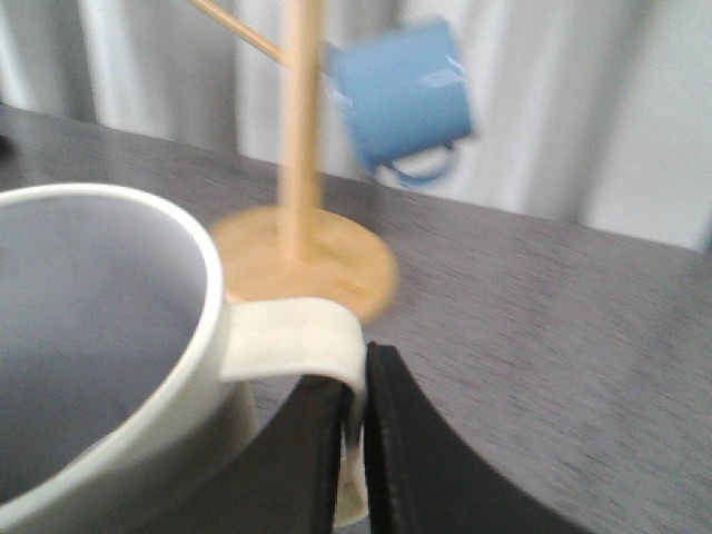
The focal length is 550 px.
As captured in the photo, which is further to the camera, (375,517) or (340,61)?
(340,61)

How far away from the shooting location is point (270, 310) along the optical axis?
4.84 inches

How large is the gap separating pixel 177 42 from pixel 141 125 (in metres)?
0.084

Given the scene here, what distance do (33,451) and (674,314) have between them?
39.6cm

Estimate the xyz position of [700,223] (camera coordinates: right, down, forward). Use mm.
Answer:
(286, -25, 455)

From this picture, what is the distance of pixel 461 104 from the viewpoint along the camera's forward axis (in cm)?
29.0

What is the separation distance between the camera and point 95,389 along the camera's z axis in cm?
16.2

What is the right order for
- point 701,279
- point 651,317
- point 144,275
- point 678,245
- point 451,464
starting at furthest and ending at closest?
point 678,245 > point 701,279 > point 651,317 > point 144,275 > point 451,464

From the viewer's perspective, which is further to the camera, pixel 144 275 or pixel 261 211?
pixel 261 211

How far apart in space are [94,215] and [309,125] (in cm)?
19.8

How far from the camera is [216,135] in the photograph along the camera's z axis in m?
0.551

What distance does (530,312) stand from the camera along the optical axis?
370 millimetres

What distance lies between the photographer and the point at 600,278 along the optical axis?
0.414 m

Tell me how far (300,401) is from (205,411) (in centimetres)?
2.5

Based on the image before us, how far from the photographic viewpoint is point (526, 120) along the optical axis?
44.7 cm

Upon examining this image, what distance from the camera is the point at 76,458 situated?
124 millimetres

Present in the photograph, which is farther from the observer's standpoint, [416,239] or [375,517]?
[416,239]

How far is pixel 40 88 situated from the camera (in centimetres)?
52.8

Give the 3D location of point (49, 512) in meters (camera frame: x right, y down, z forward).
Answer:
(-0.040, 0.035, 0.074)

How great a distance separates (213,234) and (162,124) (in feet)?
0.677

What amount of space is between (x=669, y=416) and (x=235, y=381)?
29.2 centimetres

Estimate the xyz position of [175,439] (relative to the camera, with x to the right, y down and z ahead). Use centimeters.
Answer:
(-3.1, 3.2, 9.6)

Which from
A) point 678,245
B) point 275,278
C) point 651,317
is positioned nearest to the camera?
point 275,278
